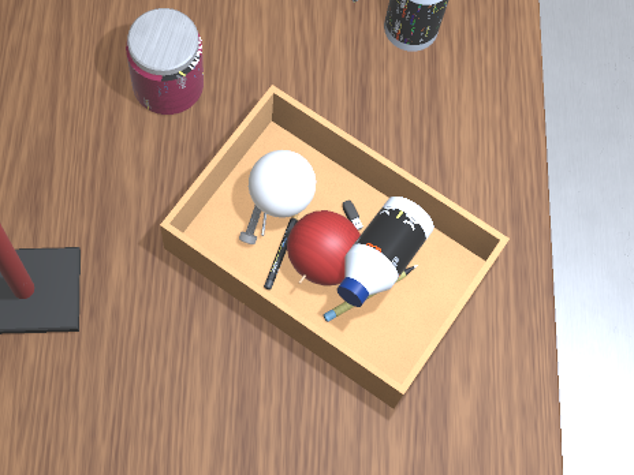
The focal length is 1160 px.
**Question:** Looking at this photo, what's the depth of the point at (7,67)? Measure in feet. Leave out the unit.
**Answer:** 4.3

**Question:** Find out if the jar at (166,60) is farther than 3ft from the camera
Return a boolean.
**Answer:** true

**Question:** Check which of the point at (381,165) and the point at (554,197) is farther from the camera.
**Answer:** point at (554,197)

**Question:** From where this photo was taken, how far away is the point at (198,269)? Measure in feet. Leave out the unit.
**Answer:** 4.1

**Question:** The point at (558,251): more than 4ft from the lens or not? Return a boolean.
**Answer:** true

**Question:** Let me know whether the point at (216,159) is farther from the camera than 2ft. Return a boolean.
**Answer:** true

